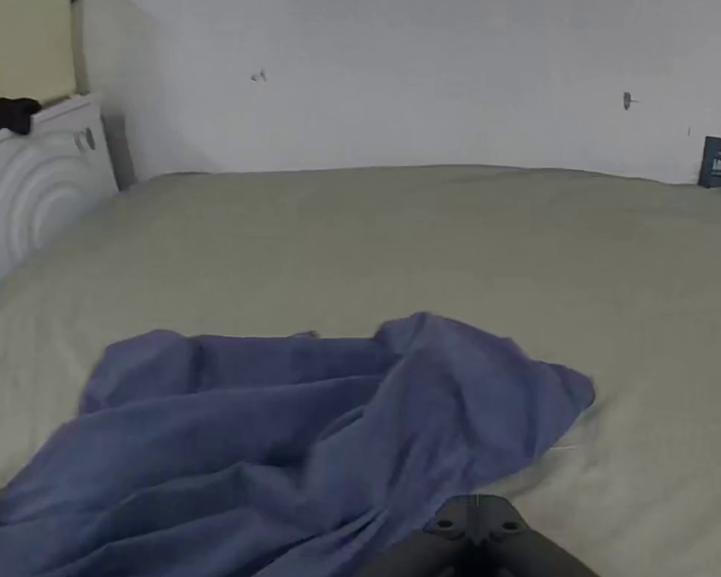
### Judging from the image, how far is point column 635, row 513 from point column 397, row 312? I need it in cm.
30.4 cm

### Judging from the image, how far is point column 289, row 217 from point column 427, row 575? I need it in cm.
72.5 cm

### Judging from the image, how far is point column 525, row 25 from point column 196, row 23? I need it in cm.
95.4 cm

### Point column 397, row 312 and point column 563, row 106: which is further from the camera?
Point column 563, row 106

